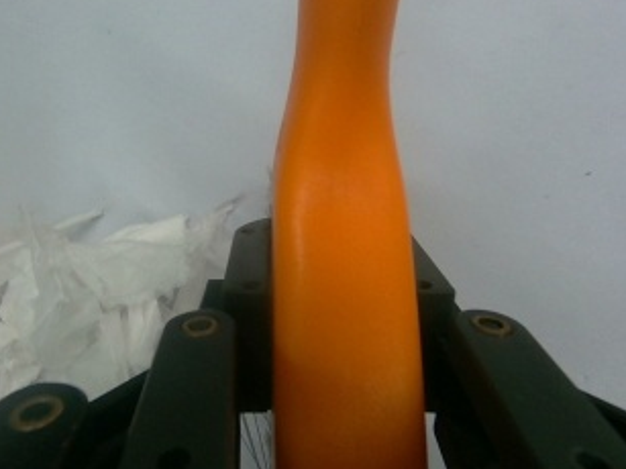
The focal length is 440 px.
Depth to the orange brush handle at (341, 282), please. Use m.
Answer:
0.073m
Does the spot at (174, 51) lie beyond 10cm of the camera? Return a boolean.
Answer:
true
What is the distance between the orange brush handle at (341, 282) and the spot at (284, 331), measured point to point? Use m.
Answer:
0.012m
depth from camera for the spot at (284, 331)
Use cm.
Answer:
7.3cm
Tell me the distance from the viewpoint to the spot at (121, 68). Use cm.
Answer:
18.6cm
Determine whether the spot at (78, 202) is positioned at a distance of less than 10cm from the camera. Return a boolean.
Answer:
false
